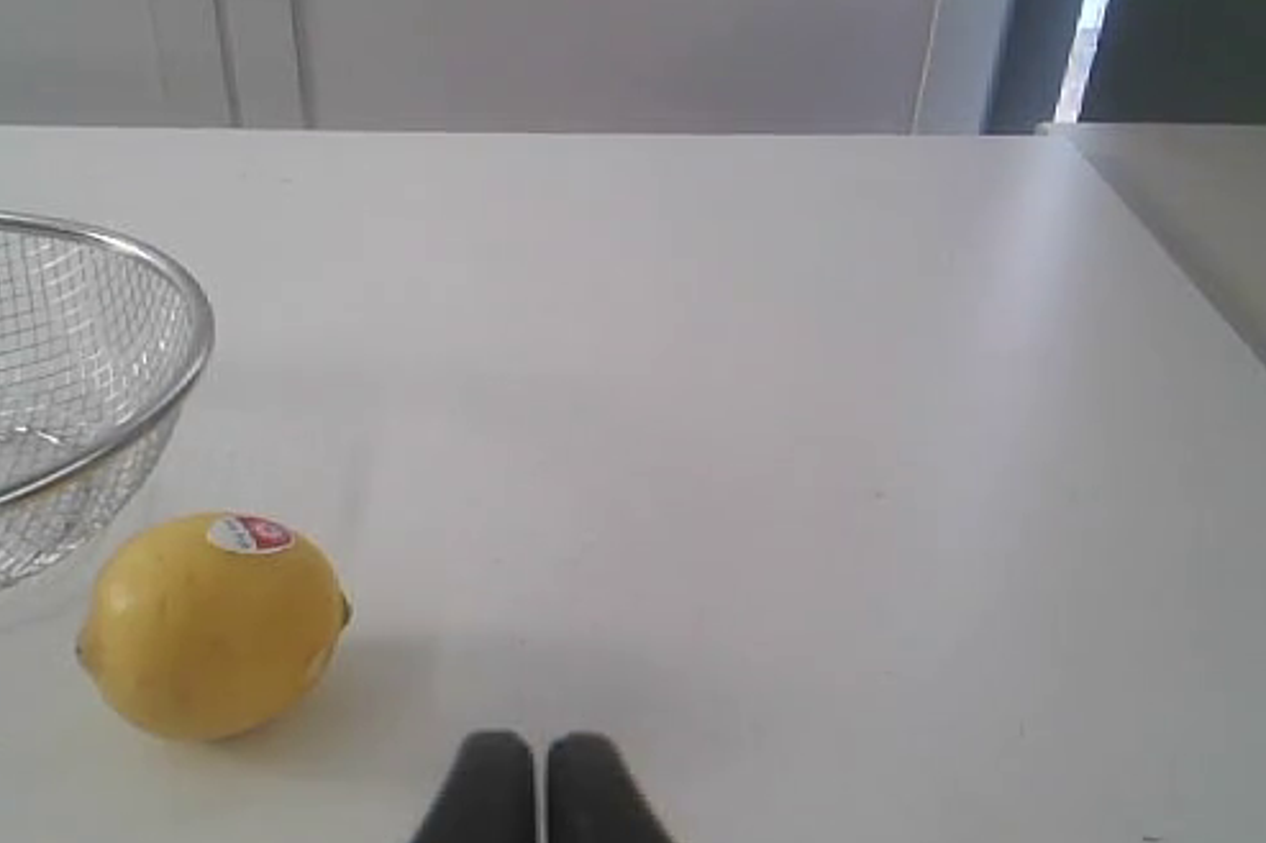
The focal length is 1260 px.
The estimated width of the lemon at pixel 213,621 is 2.5 in.
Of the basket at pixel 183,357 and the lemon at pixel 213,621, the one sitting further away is the basket.
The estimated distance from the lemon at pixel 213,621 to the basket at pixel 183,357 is 4.2 in.
